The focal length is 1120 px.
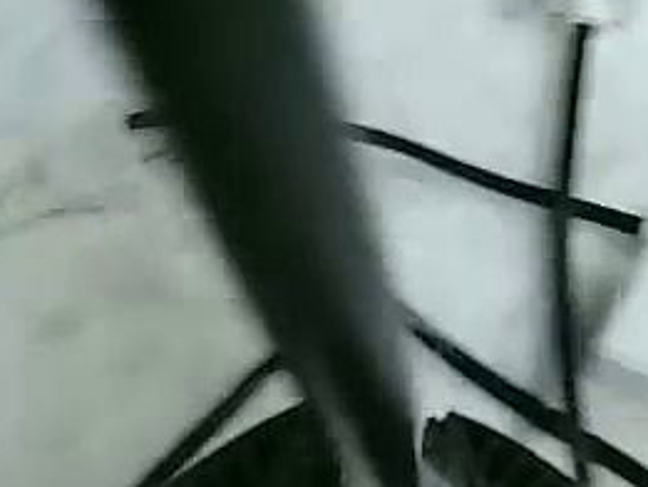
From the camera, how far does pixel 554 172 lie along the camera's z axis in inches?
10.54

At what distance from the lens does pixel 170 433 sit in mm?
247

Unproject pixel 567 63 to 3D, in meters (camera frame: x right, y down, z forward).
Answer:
(0.061, -0.046, 0.281)

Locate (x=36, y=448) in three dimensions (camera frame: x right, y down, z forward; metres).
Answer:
(-0.062, 0.044, 0.249)

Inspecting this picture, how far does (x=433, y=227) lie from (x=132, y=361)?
0.075m

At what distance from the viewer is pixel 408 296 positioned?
0.839ft

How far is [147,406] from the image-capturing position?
25.0 cm

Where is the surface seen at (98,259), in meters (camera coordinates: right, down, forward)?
(-0.052, 0.004, 0.270)

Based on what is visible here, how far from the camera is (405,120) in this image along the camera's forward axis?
0.917 feet

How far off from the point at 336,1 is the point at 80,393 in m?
0.122

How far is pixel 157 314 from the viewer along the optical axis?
26.1 centimetres

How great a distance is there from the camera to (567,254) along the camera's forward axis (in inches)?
9.95

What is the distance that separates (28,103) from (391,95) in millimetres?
91

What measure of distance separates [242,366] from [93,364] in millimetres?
33

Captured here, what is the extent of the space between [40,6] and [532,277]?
0.494 ft

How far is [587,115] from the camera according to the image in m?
0.274

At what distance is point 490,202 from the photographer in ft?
0.871
